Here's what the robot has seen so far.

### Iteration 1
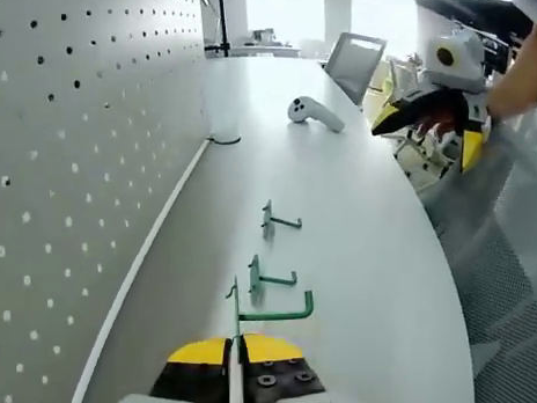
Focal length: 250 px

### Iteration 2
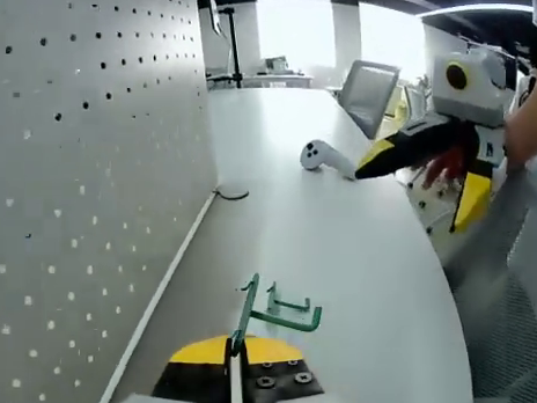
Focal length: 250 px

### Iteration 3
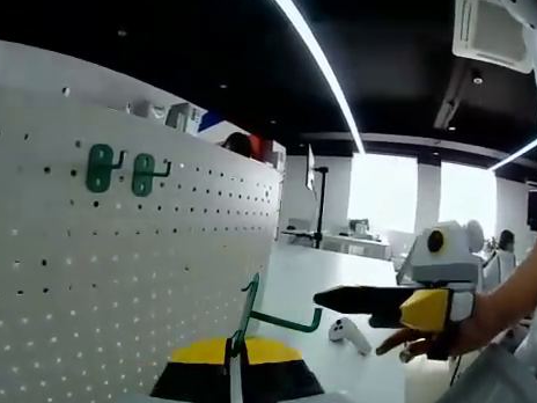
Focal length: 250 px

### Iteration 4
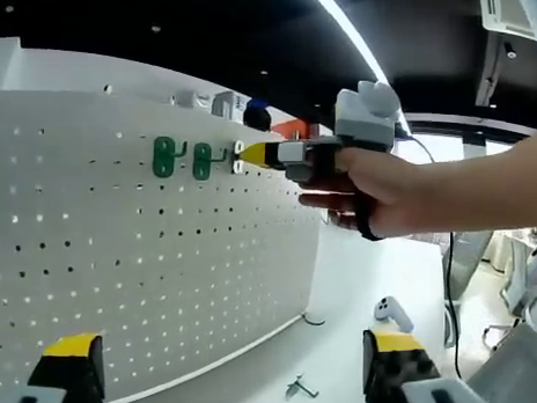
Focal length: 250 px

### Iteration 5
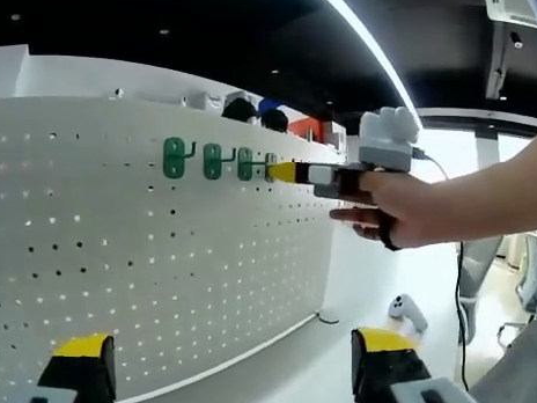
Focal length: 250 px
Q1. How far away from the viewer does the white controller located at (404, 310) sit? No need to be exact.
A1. Around 479 millimeters.

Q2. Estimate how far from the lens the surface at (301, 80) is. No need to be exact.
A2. Around 3436 millimeters.

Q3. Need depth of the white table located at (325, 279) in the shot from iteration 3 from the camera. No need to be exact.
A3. Around 1083 millimeters.

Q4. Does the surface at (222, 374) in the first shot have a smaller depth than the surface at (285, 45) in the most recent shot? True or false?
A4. True.

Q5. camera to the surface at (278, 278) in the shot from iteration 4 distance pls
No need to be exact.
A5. Around 430 millimeters.

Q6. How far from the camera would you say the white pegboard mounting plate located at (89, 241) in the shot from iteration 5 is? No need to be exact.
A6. Around 184 millimeters.

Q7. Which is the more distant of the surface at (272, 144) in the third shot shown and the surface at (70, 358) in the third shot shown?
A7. The surface at (272, 144) in the third shot shown.

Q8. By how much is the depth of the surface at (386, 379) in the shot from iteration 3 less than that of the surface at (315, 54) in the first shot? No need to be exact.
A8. 4283 millimeters.

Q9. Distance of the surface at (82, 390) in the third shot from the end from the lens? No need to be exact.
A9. Around 144 millimeters.

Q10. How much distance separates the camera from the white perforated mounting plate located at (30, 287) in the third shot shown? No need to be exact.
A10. Around 118 millimeters.

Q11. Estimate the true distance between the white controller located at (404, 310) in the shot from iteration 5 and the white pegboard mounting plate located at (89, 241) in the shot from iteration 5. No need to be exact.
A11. Around 622 millimeters.

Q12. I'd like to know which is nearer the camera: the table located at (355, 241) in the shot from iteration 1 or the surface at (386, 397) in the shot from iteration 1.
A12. The surface at (386, 397) in the shot from iteration 1.

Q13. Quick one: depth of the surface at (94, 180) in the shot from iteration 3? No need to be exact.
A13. Around 175 millimeters.

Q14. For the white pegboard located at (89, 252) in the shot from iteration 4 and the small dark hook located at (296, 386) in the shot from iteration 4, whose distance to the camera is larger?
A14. The small dark hook.

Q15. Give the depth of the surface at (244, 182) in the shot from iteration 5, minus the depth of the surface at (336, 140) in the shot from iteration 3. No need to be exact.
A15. -5092 millimeters.

